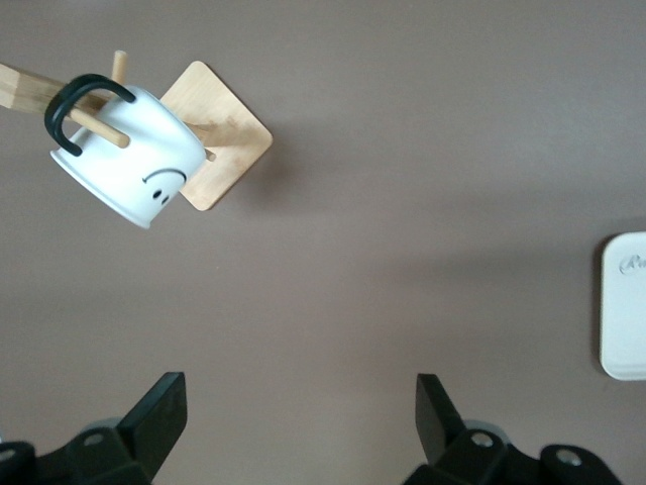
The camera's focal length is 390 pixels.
How far is the cup near (127, 158) from me, looking through this camera?
a) 485 millimeters
b) 296 millimeters
-> b)
Depth-wise, which is further back, the spot at (405, 225) or the spot at (422, 399)?
a) the spot at (405, 225)
b) the spot at (422, 399)
-> a)
Need depth of the spot at (578, 316) from the camera.
a) 578 millimeters
b) 120 millimeters
c) 343 millimeters
d) 203 millimeters
-> a)
